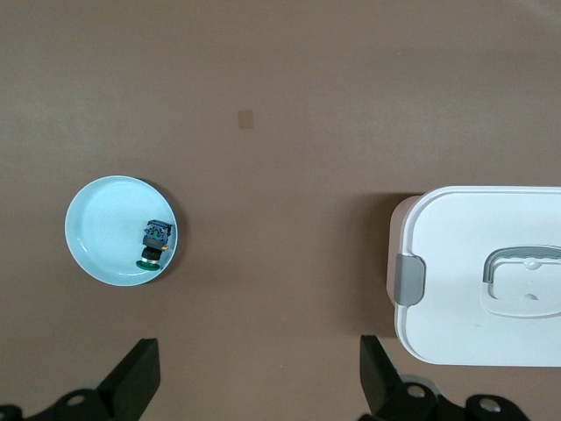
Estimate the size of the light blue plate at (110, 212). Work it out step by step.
Physical size ~ 18.3 cm
Opposite edges: (65, 230), (176, 230)
Apparent size = 176 - 65 = 111 px
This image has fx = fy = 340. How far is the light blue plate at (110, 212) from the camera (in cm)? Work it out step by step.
Depth = focal length * physical size / apparent size = 340 * 18.3 / 111 = 56.1 cm
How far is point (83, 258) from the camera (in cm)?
57.2
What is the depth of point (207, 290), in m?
0.590
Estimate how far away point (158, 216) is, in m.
0.568
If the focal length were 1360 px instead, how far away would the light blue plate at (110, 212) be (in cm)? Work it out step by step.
Depth = focal length * physical size / apparent size = 1360 * 18.3 / 111 = 224.2 cm
